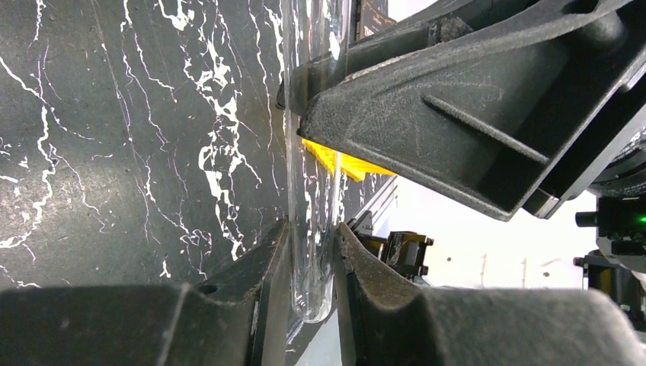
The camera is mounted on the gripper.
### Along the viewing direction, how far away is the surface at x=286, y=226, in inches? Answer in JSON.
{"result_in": 5.2}

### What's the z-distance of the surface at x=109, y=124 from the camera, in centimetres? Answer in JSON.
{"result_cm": 21.2}

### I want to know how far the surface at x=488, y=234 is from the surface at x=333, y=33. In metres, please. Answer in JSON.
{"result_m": 0.814}

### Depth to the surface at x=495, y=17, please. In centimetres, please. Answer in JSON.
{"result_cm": 11.7}

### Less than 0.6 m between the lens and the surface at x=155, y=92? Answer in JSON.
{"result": true}

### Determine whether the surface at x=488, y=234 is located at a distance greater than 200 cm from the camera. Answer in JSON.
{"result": false}

